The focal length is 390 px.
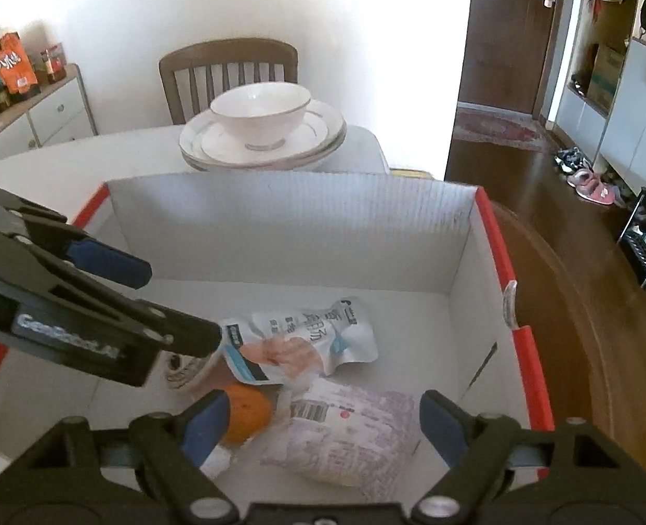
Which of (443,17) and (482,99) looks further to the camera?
(482,99)

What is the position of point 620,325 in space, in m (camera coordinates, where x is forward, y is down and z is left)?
(1.179, 0.211, -1.173)

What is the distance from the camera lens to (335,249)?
0.956 feet

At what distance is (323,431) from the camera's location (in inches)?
7.28

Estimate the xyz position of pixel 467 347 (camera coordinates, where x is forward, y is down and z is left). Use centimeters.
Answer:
(23.9, 5.5, -9.6)

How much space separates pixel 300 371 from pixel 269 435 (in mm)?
48

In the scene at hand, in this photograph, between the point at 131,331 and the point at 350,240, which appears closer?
the point at 131,331

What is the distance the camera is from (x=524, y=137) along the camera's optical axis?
2.296 metres

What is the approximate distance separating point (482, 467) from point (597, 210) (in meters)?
2.243

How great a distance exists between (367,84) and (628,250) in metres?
1.449

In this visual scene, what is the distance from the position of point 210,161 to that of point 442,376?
31.4cm

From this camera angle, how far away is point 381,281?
30.8 centimetres

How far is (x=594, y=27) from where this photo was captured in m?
1.751

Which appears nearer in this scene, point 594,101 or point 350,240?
point 350,240

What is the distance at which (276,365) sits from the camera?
253 mm

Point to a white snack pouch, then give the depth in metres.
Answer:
[304,339], 0.267 metres

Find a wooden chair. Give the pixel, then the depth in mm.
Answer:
[228, 76], 1100 mm

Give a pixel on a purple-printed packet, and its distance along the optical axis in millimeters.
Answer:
(351, 435), 183 millimeters

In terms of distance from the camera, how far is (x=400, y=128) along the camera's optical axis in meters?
1.224

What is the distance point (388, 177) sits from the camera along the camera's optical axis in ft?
0.806
